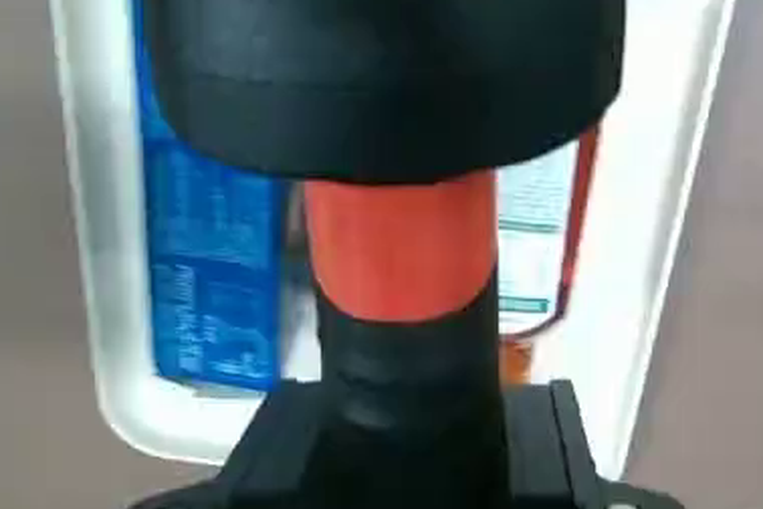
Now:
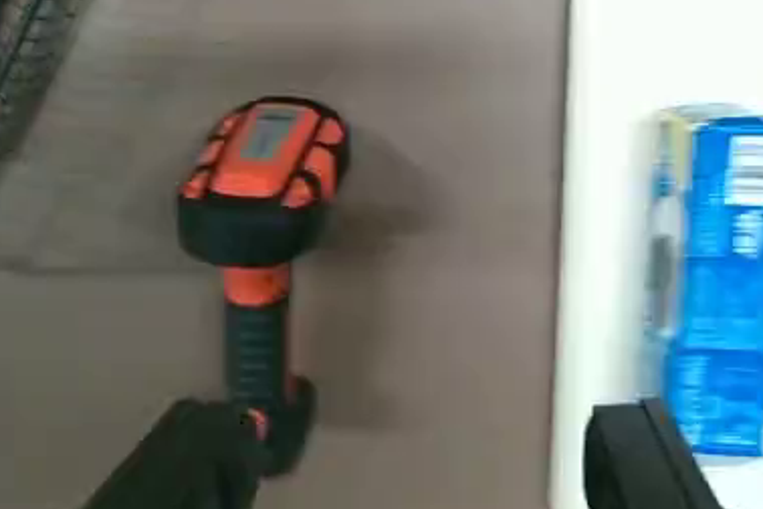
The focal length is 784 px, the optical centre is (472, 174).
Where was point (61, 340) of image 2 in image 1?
out of view
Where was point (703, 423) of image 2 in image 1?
[200, 346]
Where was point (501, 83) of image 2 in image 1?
out of view
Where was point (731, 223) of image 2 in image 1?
hidden
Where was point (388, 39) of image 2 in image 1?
out of view
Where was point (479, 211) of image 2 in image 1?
out of view
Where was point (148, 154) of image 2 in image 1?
out of view
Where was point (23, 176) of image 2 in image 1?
out of view
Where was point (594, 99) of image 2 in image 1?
out of view
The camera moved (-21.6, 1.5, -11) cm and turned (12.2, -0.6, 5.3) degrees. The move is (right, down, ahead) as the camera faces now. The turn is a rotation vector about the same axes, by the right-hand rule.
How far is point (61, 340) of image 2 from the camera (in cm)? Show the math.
Match in image 1: out of view, so can't triangulate
Depth: about 47.4 cm
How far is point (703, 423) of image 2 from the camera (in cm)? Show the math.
Match in image 1: (200, 346)
Lens distortion: small
With the camera's turn undone = (200, 346) rotated by (-12.2, 0.6, -5.3) degrees = (215, 558)
Parallax in x = 215 - 703 = -488 px
Pixels from centre = 215 - 472 = -257 px
Depth = (focal length * move right - pixels from centre * move ahead) / parallax = (784 * (-21.6) - (-257) * (-11)) / (-488) = (-16934.4 - 2827) / (-488) = -19761.4 / (-488) = 40.5 cm
